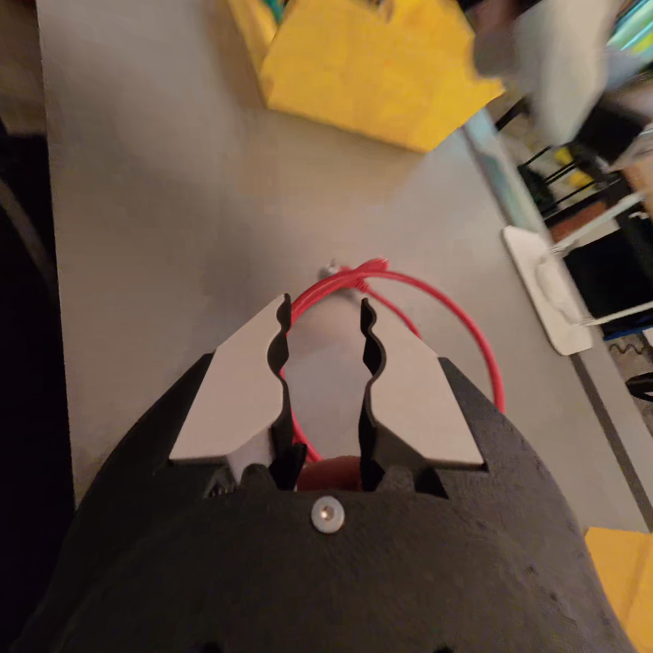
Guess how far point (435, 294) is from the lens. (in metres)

Approximately 0.236m.

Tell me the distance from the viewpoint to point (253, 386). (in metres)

Approximately 0.081m.

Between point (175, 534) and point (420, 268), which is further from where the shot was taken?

Point (420, 268).

